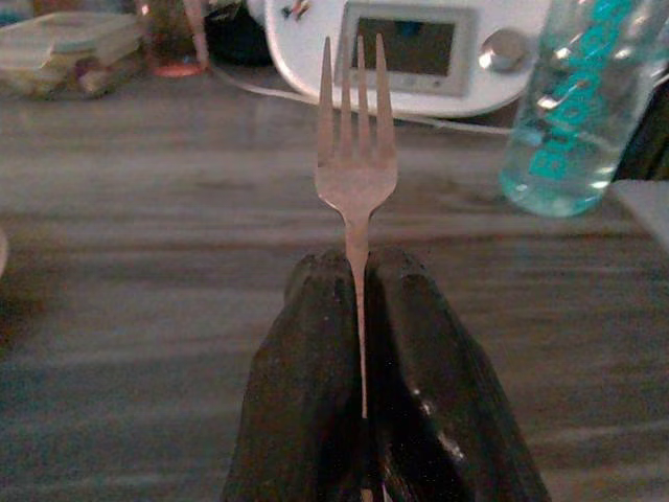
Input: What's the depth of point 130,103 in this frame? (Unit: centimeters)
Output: 43.4cm
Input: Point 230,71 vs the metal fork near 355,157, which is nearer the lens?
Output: the metal fork near 355,157
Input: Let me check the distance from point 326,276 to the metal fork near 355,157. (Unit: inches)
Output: 2.2in
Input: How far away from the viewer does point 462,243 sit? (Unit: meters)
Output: 0.255m
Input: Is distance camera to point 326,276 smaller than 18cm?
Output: yes
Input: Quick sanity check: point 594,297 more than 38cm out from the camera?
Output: no
